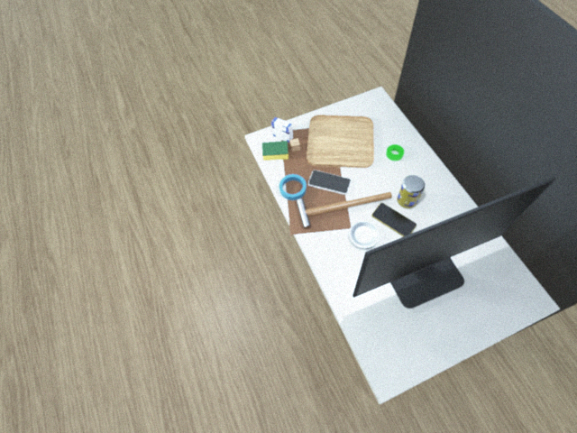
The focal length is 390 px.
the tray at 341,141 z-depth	1.5 m
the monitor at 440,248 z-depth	1.0 m
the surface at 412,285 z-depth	1.2 m
